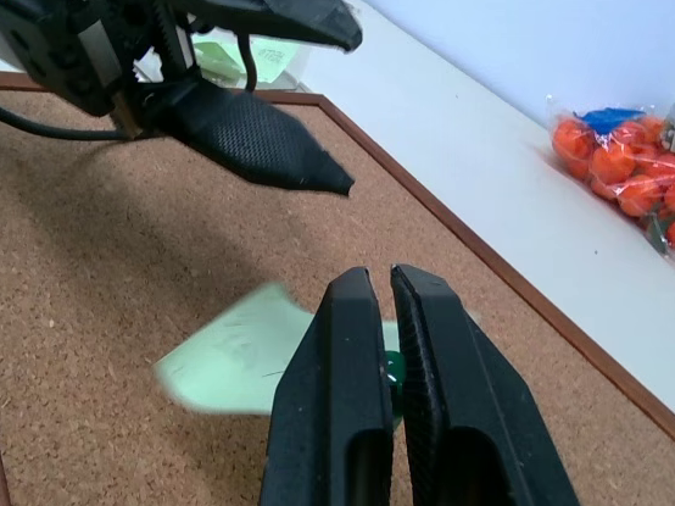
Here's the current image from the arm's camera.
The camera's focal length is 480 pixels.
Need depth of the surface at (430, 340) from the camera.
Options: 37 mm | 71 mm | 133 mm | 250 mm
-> 71 mm
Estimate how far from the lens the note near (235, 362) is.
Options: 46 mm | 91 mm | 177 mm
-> 177 mm
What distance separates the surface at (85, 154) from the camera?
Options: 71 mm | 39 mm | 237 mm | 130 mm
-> 237 mm
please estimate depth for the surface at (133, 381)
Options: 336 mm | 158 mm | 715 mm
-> 158 mm
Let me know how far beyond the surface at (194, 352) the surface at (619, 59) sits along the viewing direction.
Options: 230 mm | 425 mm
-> 425 mm
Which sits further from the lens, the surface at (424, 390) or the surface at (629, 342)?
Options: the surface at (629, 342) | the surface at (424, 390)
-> the surface at (629, 342)
